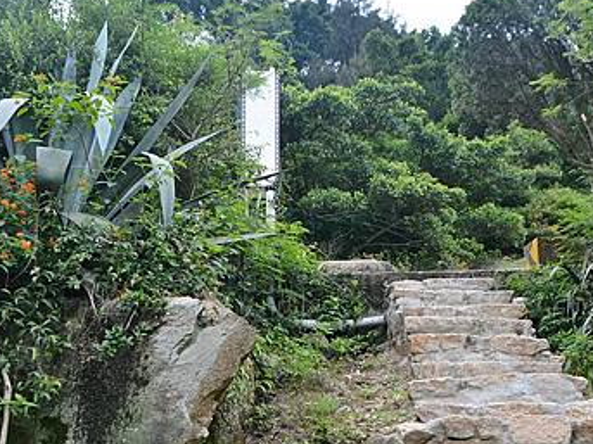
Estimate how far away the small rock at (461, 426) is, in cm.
283.0
